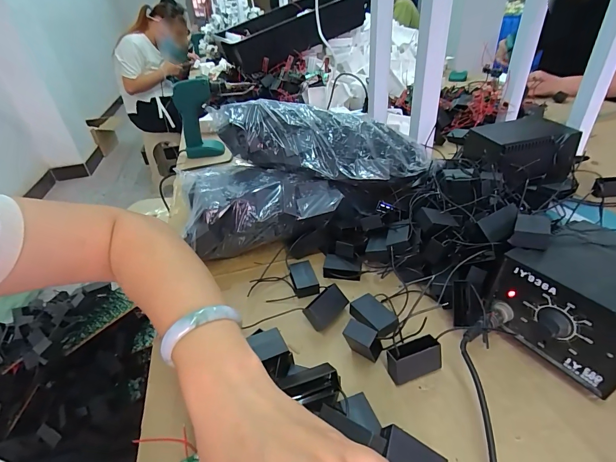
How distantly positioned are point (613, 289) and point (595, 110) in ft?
1.643

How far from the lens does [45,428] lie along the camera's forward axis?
2.202ft

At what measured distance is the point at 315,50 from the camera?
3.772 feet

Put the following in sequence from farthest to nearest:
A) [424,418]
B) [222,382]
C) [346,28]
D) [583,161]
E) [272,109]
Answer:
[346,28] > [583,161] > [272,109] > [424,418] > [222,382]

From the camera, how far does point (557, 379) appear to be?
304mm

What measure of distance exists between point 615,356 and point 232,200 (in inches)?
15.81

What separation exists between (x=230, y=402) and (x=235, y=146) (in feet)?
1.249

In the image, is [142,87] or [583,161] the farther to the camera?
[142,87]

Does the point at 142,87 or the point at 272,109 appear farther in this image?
the point at 142,87

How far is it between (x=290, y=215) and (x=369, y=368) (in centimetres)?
21.1

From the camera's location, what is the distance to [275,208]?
0.436 m

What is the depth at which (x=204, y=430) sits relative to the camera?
19.7 cm

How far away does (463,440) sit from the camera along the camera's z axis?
0.880 feet

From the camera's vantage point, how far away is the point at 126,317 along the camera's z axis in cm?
74.8

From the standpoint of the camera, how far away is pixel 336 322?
0.369 meters

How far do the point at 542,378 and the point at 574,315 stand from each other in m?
0.073

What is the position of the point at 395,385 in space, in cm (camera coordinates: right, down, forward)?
(8.2, 14.5, 31.1)

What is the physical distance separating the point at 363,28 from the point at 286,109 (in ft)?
3.231

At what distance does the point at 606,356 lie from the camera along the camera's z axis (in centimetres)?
26.5

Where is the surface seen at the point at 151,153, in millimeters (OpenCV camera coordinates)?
(-1087, -535, 2298)

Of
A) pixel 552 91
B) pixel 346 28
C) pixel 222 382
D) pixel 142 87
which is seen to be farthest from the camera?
pixel 142 87

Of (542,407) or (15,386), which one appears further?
(15,386)

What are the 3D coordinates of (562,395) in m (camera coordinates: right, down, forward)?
(0.225, 0.145, 0.293)
